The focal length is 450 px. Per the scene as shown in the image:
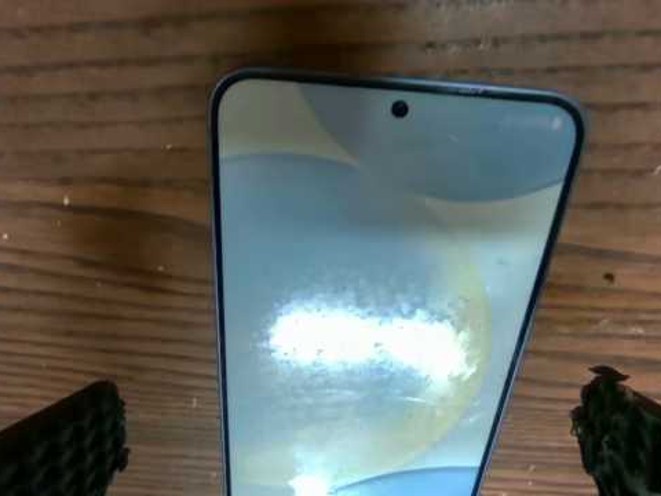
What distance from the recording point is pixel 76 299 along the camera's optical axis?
11.7 centimetres

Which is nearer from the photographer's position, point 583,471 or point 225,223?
point 225,223

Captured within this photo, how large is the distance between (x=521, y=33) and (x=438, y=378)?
8.1 centimetres

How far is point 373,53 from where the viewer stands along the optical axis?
91 millimetres

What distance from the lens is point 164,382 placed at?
12.8 centimetres

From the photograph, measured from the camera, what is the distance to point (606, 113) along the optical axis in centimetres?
9.5

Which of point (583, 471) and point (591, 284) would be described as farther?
point (583, 471)

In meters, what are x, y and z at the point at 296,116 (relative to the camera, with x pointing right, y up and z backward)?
(-0.007, 0.026, -0.090)

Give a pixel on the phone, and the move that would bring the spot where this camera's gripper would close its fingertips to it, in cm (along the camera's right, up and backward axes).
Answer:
[365, 276], offset (0.7, 2.7, -0.8)

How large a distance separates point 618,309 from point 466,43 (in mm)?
78

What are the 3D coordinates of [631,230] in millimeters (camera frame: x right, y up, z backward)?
(72, 4, -105)

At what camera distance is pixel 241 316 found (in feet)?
0.359

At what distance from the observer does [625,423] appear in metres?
0.081

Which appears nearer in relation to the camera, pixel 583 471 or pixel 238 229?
pixel 238 229

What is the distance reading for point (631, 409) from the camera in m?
0.080

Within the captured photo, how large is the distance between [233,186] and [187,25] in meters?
0.033

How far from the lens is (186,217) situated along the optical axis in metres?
0.107

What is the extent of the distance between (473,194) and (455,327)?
0.109ft
